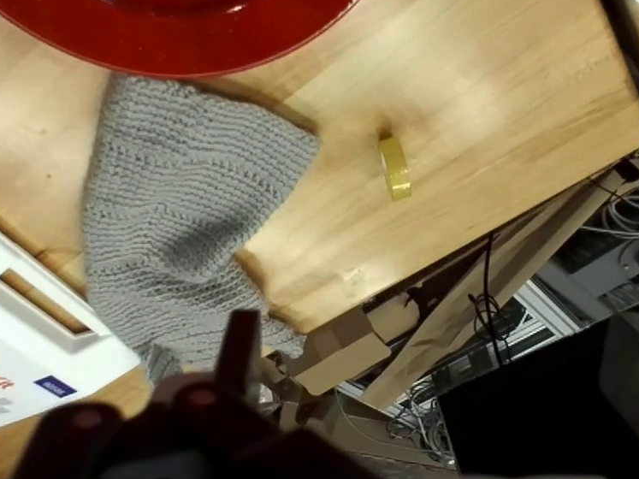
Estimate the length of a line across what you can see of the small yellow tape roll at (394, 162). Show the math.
True size ~ 4.4 cm
Edges: (389, 137), (402, 198)
Apparent size = sqrt((402 - 389)**2 + (198 - 137)**2) = 62 px
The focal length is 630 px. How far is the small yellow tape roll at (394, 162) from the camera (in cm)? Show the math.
Distance = focal length * true size / apparent size = 630 * 4.4 / 62 = 44.7 cm
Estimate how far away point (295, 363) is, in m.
1.94
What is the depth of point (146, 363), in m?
0.58
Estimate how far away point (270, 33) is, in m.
0.37
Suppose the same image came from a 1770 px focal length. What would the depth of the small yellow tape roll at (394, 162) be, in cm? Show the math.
Distance = focal length * true size / apparent size = 1770 * 4.4 / 62 = 125.6 cm
